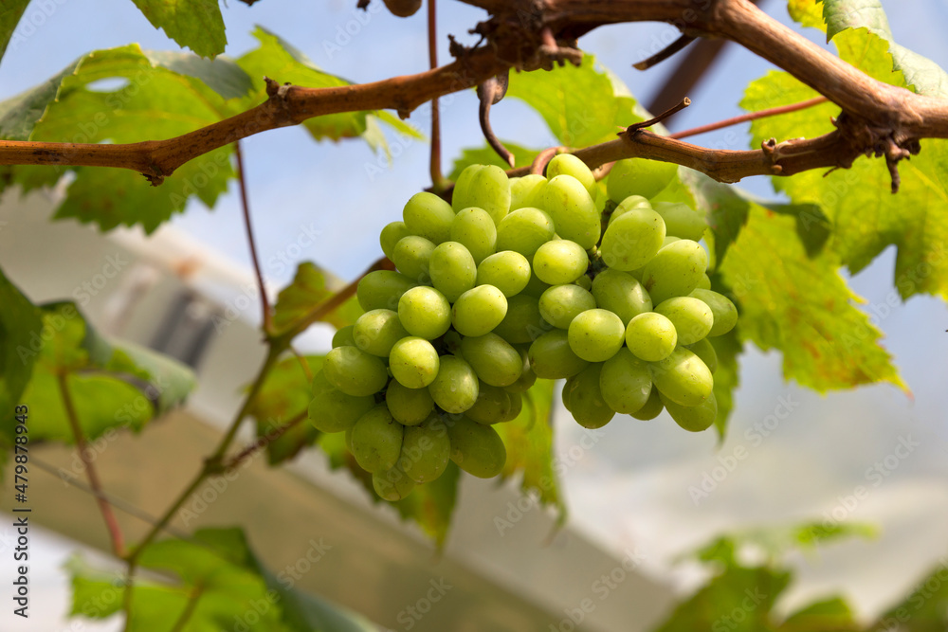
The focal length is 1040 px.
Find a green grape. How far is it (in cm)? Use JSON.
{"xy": [572, 210], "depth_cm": 35.0}
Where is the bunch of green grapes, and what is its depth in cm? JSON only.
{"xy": [521, 317], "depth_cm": 35.2}
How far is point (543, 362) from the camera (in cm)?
34.3
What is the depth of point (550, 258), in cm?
33.9
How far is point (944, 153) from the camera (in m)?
0.418
